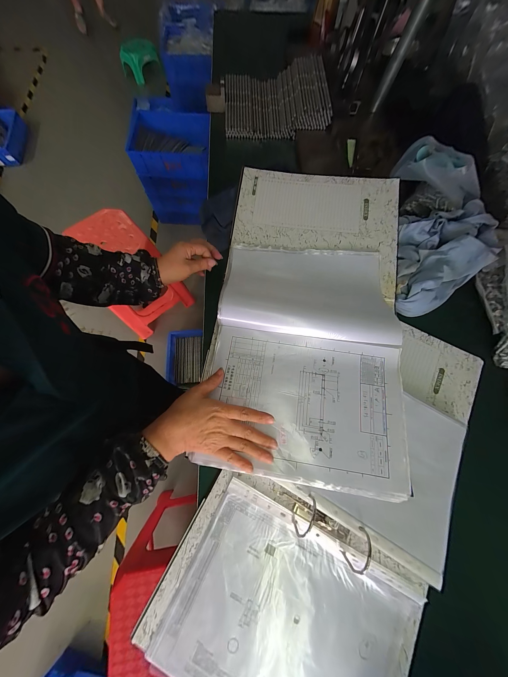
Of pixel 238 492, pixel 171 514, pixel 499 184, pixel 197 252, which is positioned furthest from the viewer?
pixel 171 514

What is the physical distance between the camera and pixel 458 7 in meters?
0.60

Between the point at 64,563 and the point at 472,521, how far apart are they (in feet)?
2.02

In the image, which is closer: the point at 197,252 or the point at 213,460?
the point at 213,460

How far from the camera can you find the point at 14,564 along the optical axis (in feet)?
0.60

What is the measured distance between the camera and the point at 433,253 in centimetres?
45.0

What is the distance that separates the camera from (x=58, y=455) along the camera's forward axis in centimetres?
20.8

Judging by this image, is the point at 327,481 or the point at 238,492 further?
the point at 238,492

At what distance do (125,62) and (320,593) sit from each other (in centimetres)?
286.0

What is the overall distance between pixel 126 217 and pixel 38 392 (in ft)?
2.86

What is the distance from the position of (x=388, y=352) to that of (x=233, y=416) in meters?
0.27

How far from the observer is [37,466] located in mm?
184

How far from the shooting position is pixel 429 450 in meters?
0.35

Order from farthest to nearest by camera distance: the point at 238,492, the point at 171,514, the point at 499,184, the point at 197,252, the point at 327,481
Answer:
the point at 171,514
the point at 499,184
the point at 197,252
the point at 238,492
the point at 327,481

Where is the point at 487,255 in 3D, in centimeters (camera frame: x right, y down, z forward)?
(43.8, -15.6, 41.4)

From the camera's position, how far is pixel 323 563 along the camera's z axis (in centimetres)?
32.4

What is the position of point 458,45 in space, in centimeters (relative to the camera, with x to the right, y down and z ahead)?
(57.0, -81.9, 61.5)

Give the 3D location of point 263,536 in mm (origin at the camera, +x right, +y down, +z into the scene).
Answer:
(14, 299, 334)

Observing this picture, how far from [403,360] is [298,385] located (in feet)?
0.74

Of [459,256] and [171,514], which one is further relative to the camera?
[171,514]

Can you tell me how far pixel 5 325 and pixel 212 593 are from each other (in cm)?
41.8

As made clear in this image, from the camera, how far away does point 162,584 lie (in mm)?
312

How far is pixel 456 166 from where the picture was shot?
1.449ft
